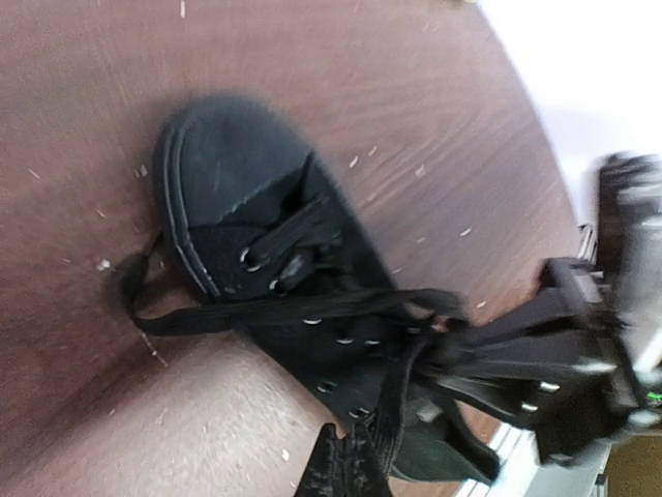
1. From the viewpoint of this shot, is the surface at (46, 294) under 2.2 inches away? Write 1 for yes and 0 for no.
0
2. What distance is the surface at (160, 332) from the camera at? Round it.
Around 5 inches.
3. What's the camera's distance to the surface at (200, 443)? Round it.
Around 6 inches.
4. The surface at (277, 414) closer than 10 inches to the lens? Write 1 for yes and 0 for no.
1
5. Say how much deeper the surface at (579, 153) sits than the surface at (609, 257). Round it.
Around 16 inches.
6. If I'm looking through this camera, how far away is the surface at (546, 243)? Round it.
Around 16 inches.
